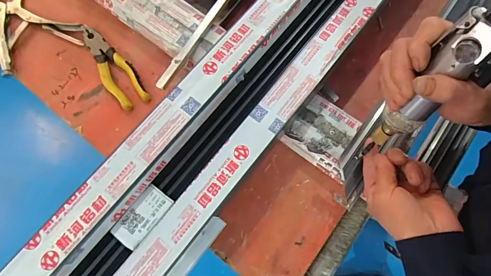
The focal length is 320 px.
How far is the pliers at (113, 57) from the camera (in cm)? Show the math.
Opposite edges: (83, 28), (132, 106)
Real size across the view ≈ 16.6 cm
Apparent size = sqrt((132 - 83)^2 + (106 - 28)^2) = 92 px
Depth = focal length * real size / apparent size = 320 * 16.6 / 92 = 57.7 cm
